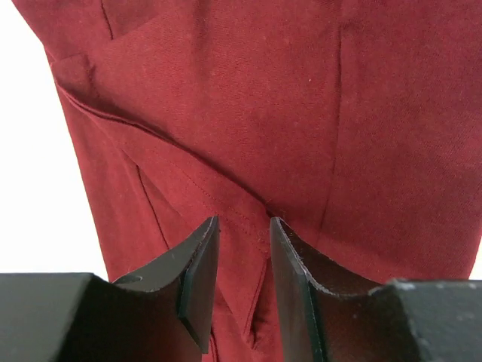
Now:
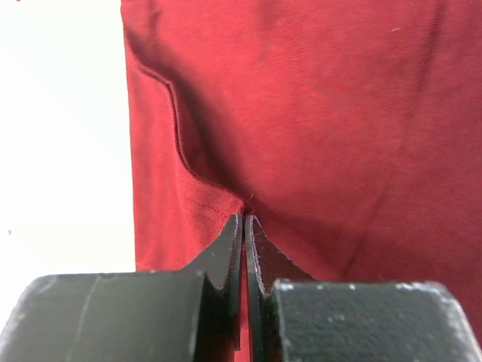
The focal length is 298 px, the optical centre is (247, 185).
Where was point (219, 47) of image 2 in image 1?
[161, 95]
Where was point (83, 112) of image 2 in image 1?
[27, 163]
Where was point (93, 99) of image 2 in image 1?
[36, 149]
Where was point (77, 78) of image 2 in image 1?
[13, 129]
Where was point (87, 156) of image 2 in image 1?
[40, 204]
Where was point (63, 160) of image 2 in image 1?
[11, 211]
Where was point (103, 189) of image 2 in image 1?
[65, 234]
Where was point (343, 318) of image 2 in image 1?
on the gripper
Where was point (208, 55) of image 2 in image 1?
[152, 103]
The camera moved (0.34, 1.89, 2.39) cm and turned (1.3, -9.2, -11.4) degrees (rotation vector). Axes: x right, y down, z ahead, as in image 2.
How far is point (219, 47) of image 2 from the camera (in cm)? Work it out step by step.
Same point in image 1: (161, 95)
Lens distortion: small
Without the rotation = (161, 95) rotated by (-1.3, 9.2, 11.4) degrees = (229, 95)
Disparity in y = 95 - 47 = 48 px
Pixels from centre = 95 - 185 = -90 px
Depth = (focal length × move down - pixels from centre × move ahead) / disparity = (298 × 1.89 - (-90) × 2.39) / 48 = (563.22 - (-215.1)) / 48 = 778.32 / 48 = 16.2 cm
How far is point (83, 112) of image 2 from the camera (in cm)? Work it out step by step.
Same point in image 1: (27, 163)
Lens distortion: small
Without the rotation = (27, 163) rotated by (-1.3, 9.2, 11.4) degrees = (101, 137)
Disparity in y = 137 - 112 = 25 px
Pixels from centre = 137 - 185 = -48 px
Depth = (focal length × move down - pixels from centre × move ahead) / disparity = (298 × 1.89 - (-48) × 2.39) / 25 = (563.22 - (-114.72)) / 25 = 677.94 / 25 = 27.1 cm
